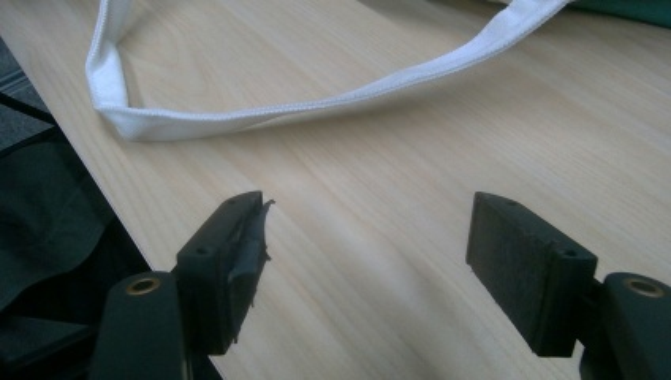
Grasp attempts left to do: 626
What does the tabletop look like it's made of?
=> Wood or wood-effect laminate
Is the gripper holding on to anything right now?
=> No, its jaws are open with nothing between them.
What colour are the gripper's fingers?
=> Black
Tell me: the point at (407, 100) or the point at (360, 330), which is nearer the camera?
=> The point at (360, 330)
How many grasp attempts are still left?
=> 626 grasp attempts
The spot located at (238, 119) closer than 20 cm to the lens?
=> Yep
